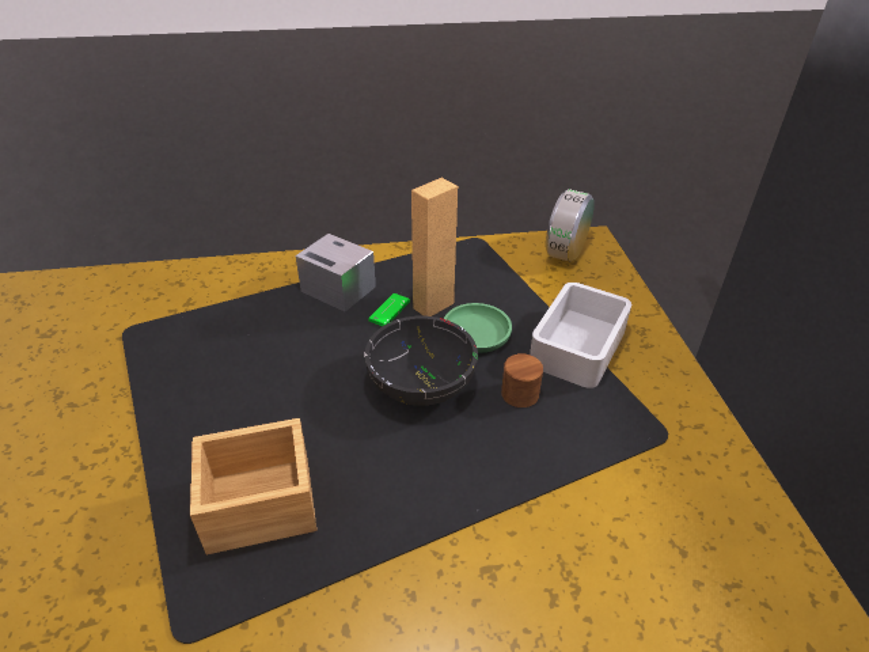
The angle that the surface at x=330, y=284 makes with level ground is 90 deg.
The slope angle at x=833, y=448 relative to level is 90 deg.
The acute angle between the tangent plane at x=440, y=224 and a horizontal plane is 90 deg.
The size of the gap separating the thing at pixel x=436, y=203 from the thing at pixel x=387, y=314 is 0.01 m.
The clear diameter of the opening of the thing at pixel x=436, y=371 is 0.10 m.
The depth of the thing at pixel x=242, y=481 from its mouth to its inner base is 0.05 m.
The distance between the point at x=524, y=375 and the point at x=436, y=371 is 0.10 m.
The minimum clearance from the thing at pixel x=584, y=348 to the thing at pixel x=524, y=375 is 0.02 m.
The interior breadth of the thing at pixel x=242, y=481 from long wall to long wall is 0.06 m.
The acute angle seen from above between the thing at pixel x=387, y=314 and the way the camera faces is 29 deg.
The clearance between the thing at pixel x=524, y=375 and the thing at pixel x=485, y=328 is 0.04 m.
